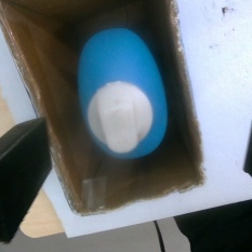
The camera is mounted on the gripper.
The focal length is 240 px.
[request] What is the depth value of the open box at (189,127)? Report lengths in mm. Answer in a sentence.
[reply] The open box at (189,127) lies at roughly 154 millimeters from the camera.
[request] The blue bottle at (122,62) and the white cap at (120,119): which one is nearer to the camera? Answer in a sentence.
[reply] Comparing the blue bottle at (122,62) and the white cap at (120,119), the smaller distance from the camera belongs to the white cap.
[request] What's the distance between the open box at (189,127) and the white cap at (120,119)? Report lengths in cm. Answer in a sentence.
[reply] The 3D distance between the open box at (189,127) and the white cap at (120,119) comes to 6.3 centimeters.
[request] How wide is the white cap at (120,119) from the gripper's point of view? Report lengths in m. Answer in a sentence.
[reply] The estimated width of the white cap at (120,119) is 0.032 meters.
